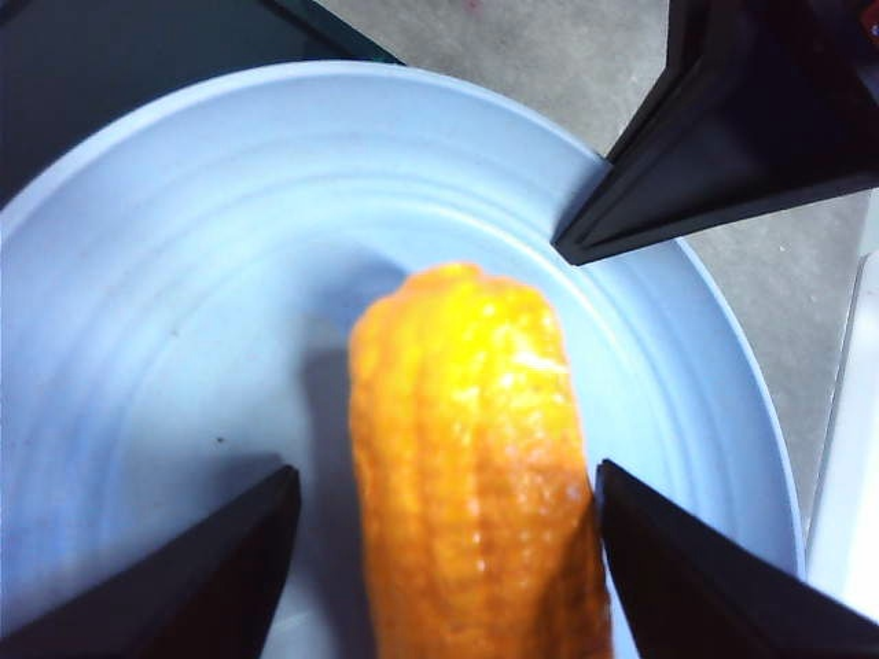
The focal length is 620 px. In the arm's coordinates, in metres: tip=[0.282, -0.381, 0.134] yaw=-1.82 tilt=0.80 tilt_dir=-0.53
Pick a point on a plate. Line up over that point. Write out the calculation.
Plate: pixel (197, 260)
Where the gripper would land: (455, 480)
Gap right in the image ≈ -0.056 m
Gap up in the image ≈ 0.048 m
Image right, in the arm's axes = (cos(yaw), sin(yaw)) = (cos(-1.82), sin(-1.82)) = (-0.247, -0.969)
Image up, in the arm's axes = (-sin(yaw), cos(yaw)) = (0.969, -0.247)
Move = gap right × image right + gap up × image up = -0.056 × (-0.247, -0.969) + 0.048 × (0.969, -0.247) = (0.060, 0.042) m
Target = tip + move = (0.282, -0.381) + (0.060, 0.042) = (0.342, -0.339) m
Length of the move = √(0.060² + 0.042²) = 0.073 m
Lined up before the move (within 0.02 m)? 0.073 ≥ 0.02, so no
